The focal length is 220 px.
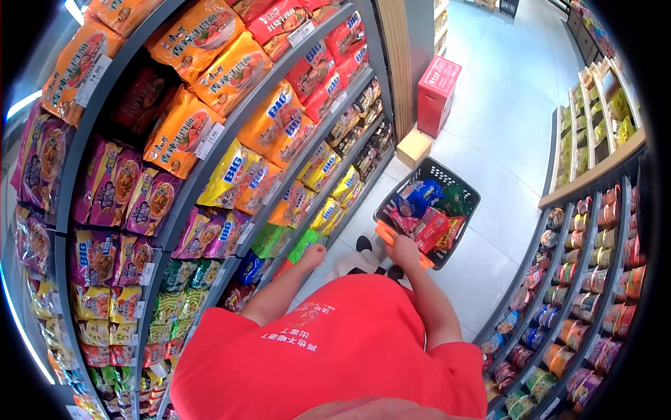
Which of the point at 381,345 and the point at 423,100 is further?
the point at 423,100

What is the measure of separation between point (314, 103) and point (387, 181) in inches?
37.15

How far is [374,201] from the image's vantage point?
58.28 inches

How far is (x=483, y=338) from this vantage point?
898mm

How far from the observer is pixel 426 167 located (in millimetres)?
1045

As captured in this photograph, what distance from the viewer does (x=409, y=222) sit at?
1.002 metres

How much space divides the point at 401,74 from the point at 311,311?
105.1 centimetres

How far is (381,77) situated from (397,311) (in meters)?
0.947

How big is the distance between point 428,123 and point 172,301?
1.774 m

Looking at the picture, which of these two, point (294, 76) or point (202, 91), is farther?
point (294, 76)

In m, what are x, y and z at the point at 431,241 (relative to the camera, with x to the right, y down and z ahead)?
(0.493, 0.152, 0.888)

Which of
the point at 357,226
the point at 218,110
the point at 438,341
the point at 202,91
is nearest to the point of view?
the point at 438,341

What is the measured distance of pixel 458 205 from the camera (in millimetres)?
916

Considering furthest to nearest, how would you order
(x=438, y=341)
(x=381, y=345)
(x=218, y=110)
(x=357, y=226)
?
1. (x=357, y=226)
2. (x=218, y=110)
3. (x=438, y=341)
4. (x=381, y=345)

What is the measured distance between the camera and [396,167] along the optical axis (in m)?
1.475

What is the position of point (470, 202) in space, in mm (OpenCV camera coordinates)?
(765, -30, 940)

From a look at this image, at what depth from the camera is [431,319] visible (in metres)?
0.386

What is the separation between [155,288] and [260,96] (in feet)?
2.285

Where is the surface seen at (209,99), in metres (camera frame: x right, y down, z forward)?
(-0.278, -0.262, 0.417)

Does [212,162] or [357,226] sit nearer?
[212,162]

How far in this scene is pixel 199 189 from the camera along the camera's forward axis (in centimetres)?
51.4

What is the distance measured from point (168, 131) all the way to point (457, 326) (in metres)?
0.775

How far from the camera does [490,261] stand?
1.101 metres
